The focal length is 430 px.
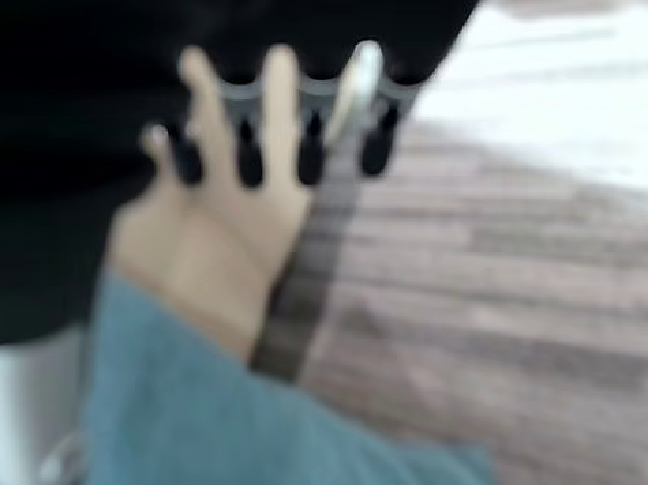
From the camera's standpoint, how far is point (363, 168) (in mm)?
144

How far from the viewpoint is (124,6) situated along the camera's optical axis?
49mm

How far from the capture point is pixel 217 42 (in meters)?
0.08

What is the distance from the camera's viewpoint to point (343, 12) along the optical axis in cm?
7.3

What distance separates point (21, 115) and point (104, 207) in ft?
0.06

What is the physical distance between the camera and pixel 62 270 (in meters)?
0.07

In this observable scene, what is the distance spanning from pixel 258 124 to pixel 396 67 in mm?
56

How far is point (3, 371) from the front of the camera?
0.07 m

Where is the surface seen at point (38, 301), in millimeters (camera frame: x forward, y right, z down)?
(70, -49, 10)

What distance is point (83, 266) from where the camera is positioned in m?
0.07

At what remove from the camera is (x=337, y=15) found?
7.4 centimetres

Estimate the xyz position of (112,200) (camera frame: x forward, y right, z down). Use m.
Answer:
(0.066, -0.033, -0.007)

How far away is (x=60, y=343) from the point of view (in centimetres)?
8.3

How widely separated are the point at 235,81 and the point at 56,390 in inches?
3.25

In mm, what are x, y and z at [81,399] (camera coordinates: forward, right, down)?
(103, -61, 40)

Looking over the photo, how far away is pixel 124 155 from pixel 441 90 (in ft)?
2.34

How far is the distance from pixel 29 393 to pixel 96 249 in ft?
0.11
